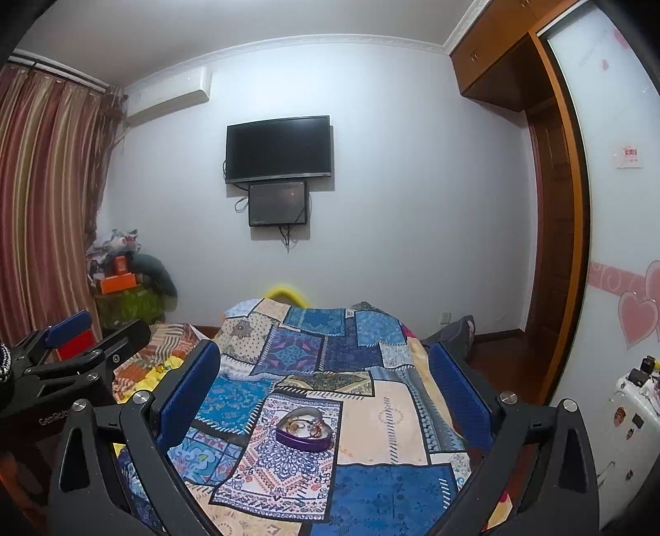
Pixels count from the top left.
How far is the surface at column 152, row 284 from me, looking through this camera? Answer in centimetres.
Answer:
Around 160.6 cm.
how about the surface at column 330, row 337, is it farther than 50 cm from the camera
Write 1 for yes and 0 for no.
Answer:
1
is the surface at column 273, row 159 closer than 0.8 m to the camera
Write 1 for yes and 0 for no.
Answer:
0
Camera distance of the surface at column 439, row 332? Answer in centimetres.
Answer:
Maybe 161.1 cm.
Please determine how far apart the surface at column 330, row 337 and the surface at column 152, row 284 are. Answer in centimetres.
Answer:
My estimate is 145.8 cm.
